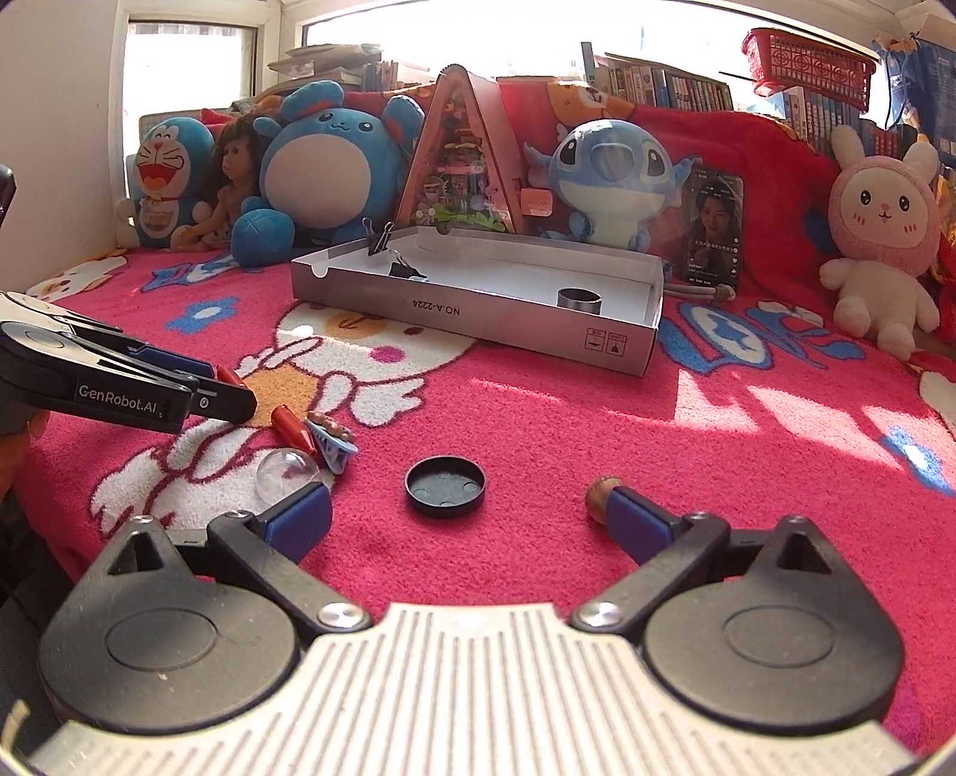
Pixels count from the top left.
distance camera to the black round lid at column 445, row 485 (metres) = 0.183
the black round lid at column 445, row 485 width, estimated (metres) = 0.033
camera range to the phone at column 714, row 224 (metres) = 0.474
